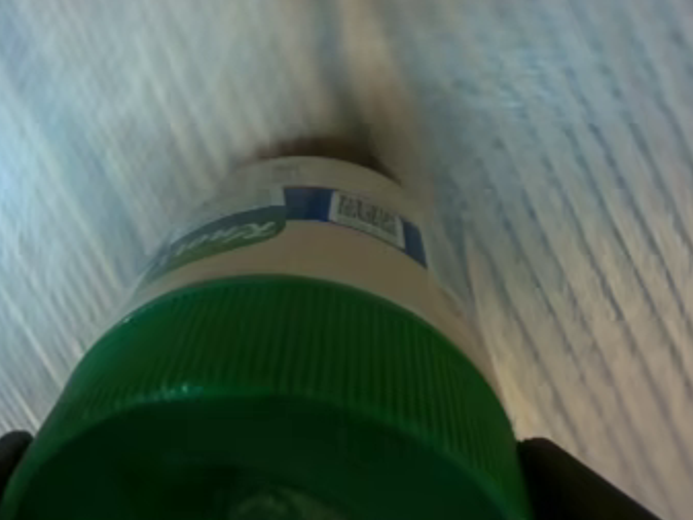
Input: Sideways adjustment for the ribbed green cap (m)? Digits only. Positive means right.
Output: -0.002
Input: Homework: given the wrist camera view, must the robot's hand move up or down to point directly at the ribbed green cap?
Output: up
